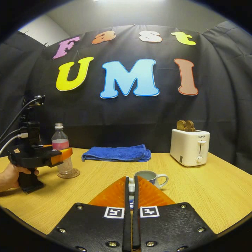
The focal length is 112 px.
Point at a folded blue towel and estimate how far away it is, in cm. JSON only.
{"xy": [115, 153], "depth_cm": 55.7}
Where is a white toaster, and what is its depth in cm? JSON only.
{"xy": [190, 147], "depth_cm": 39.3}
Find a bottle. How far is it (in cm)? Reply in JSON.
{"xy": [61, 145], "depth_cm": 30.1}
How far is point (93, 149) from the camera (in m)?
0.609
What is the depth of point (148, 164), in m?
0.473
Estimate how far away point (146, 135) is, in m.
0.643
